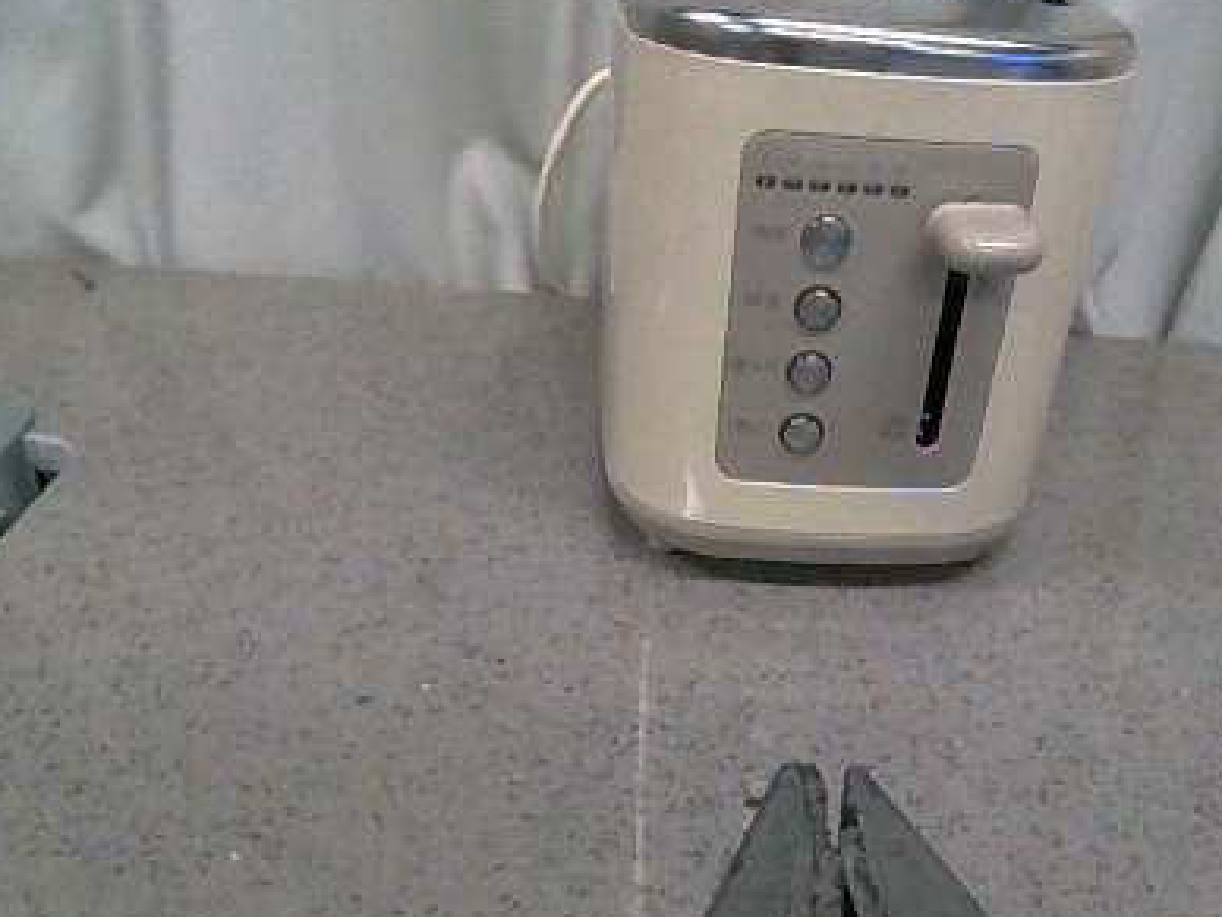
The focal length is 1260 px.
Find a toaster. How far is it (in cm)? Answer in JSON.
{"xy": [867, 115], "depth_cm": 35.6}
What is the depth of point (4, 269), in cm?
65.7
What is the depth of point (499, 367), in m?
0.592
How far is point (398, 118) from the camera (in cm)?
63.1
